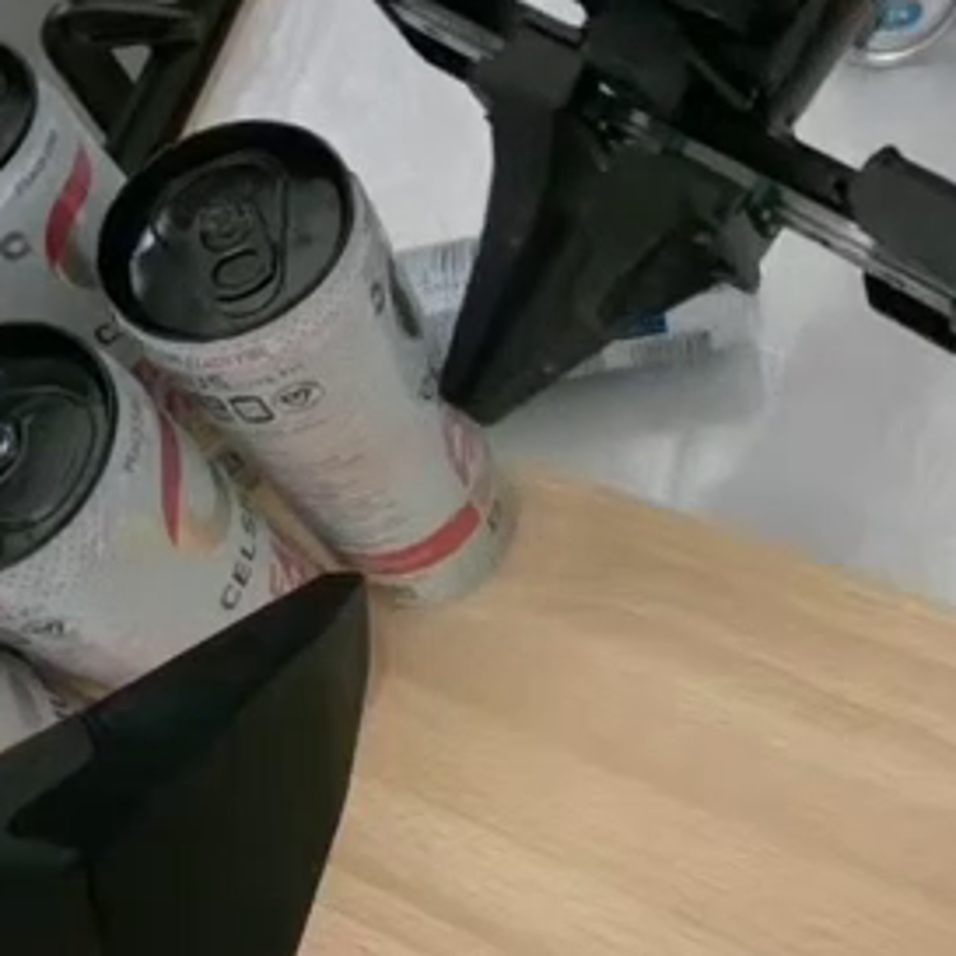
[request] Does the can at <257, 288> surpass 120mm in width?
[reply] no
